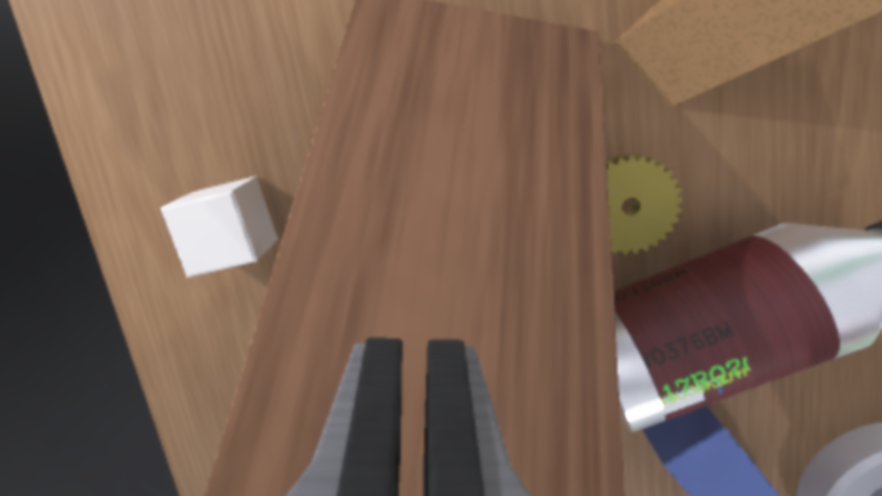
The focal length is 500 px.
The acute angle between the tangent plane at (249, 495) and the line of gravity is 47 degrees.
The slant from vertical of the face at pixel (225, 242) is 90 degrees.
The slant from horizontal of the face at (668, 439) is 90 degrees.
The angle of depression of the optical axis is 71 degrees.
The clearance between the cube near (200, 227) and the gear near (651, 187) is 15.2 centimeters.
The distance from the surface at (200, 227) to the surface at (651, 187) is 20.9 centimeters.
